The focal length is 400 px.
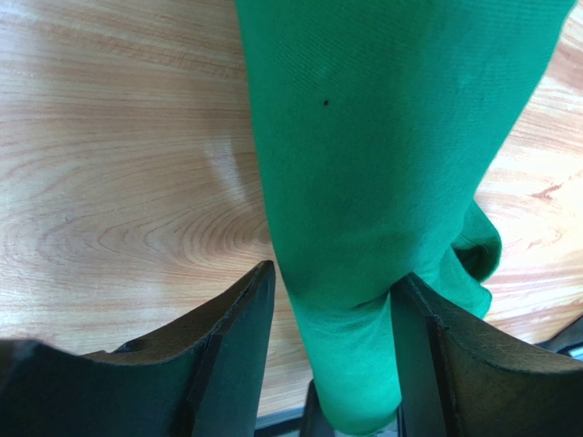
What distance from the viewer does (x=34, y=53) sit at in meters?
0.097

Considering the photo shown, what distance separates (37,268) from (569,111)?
0.756ft

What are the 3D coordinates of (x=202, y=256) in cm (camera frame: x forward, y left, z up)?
(15.7, 3.4, -1.5)

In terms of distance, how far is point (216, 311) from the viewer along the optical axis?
0.096 m

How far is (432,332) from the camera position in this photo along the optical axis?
82mm

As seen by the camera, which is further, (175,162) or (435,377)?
(175,162)

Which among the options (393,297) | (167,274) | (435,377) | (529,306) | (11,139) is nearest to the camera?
(435,377)

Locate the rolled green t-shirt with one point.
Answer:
[378, 137]

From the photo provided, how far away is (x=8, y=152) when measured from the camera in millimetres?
110

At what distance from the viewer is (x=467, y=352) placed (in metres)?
0.066

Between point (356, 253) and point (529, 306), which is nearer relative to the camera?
point (356, 253)

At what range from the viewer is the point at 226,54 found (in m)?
0.110

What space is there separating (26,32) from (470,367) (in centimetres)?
11.4

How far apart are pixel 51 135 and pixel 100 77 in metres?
0.021

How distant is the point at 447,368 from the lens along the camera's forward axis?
7.0cm

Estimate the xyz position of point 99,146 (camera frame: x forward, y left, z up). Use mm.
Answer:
(116, 53, 20)

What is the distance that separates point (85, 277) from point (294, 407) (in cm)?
20.0

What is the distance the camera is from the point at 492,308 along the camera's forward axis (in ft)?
1.009
